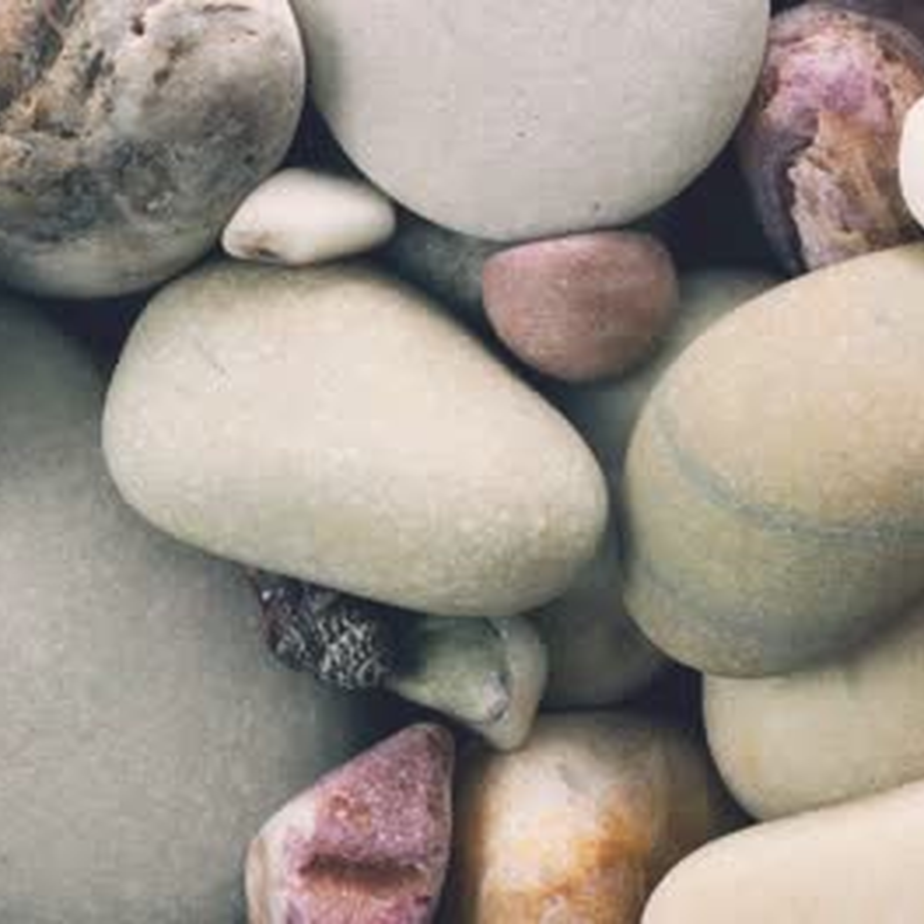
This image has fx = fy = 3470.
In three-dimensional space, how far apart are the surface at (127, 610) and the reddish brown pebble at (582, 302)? 5.3 centimeters
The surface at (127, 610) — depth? 32.6 centimeters
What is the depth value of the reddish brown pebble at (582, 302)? 31.4 centimeters
